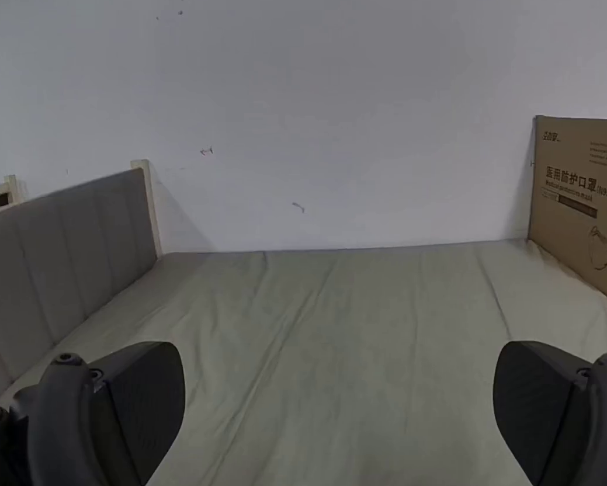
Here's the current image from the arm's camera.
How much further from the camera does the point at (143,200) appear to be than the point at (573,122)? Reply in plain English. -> The point at (143,200) is farther by 38.3 centimeters.
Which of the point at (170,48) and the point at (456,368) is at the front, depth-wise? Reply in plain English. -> Pretty sure it's the point at (456,368).
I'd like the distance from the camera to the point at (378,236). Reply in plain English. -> The point at (378,236) sits about 121.8 centimeters away.
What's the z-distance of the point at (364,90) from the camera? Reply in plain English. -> Looks like 104.2 centimeters.
